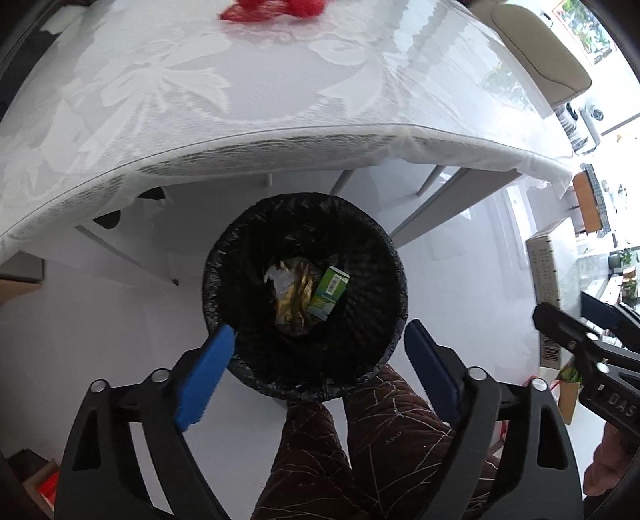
Operator: What depth does the camera see the point at (275, 119) at?
Robot: 9.3 cm
Operator: Let me know the depth of the gold wrapper.
Robot: 51.1 cm
Operator: Tell me how far into the scene the black-lined trash bin seen at (224, 256) sits, measured from the camera.
Robot: 30.8 cm
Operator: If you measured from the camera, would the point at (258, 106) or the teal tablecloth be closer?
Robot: Not found
Operator: Where in the image can you see a small green box?
Robot: (329, 291)
